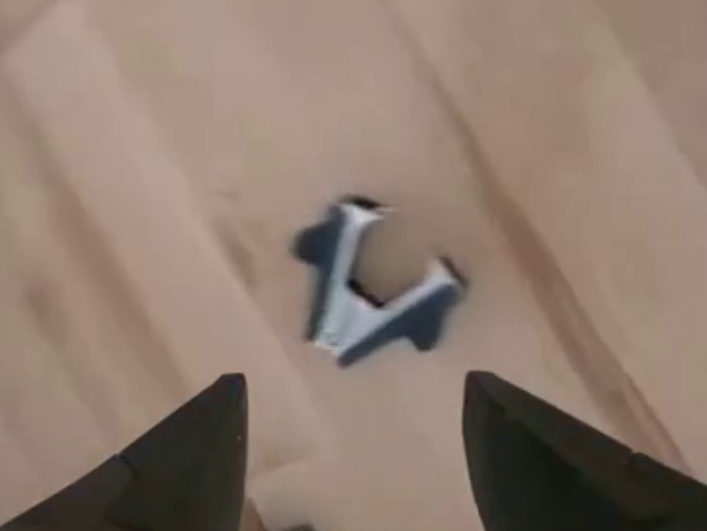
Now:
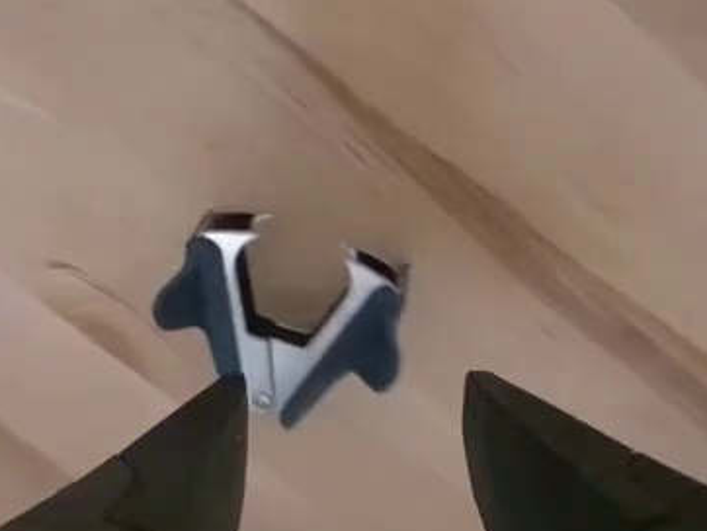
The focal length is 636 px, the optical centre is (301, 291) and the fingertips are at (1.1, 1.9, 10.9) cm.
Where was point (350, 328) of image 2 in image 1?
[415, 306]
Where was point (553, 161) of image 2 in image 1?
[600, 244]
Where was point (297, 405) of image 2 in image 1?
[356, 352]
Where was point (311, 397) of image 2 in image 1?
[369, 348]
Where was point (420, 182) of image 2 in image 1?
[503, 228]
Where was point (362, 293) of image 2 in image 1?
[433, 285]
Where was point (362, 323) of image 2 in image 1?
[425, 305]
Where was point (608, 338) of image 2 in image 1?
[595, 386]
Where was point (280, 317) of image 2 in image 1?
[366, 283]
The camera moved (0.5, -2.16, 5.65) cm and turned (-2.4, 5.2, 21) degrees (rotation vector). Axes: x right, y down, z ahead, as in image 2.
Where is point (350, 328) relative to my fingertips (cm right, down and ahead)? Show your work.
Match in image 1: (415, 306)
Lens distortion: small
Without the rotation = (415, 306) rotated by (2.4, -5.2, -21) degrees = (351, 249)
Shift in y = 249 - 328 = -79 px
Pixels from centre = 249 - 291 = -42 px
Depth = (focal length × move down - pixels from centre × move ahead) / shift = (636 × (-2.16) - (-42) × 5.65) / (-79) = (-1373.76 - (-237.3)) / (-79) = -1136.46 / (-79) = 14.4 cm
Right of the camera = (x - centre x) × depth / focal length = (350 - 301) × 14.4 / 636 = 1.1 cm
Down from the camera = (y - centre y) × depth / focal length = (328 - 291) × 14.4 / 636 = 0.8 cm
From the fingertips = (right, down, depth) - fingertips = (1.1, 0.8, 14.4) - (1.1, 1.9, 10.9) = (0.0, -1.1, 3.5) cm
Between the fingers? no
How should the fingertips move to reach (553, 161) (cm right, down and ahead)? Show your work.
Match in image 1: (600, 244)
Lens distortion: small
Without the rotation = (600, 244) rotated by (2.4, -5.2, -21) degrees = (495, 129)
Shift in x = 495 - 553 = -58 px
Pixels from centre = 495 - 301 = 194 px
Depth = (focal length × move right - pixels from centre × move ahead) / shift = (636 × 0.5 - 194 × 5.65) / (-58) = (318 - 1096.1) / (-58) = -778.1 / (-58) = 13.4 cm
Right of the camera = (x - centre x) × depth / focal length = (553 - 301) × 13.4 / 636 = 5.3 cm
Down from the camera = (y - centre y) × depth / focal length = (161 - 291) × 13.4 / 636 = -2.7 cm
From the fingertips = (right, down, depth) - fingertips = (5.3, -2.7, 13.4) - (1.1, 1.9, 10.9) = (4.2, -4.6, 2.5) cm
Between the fingers? no
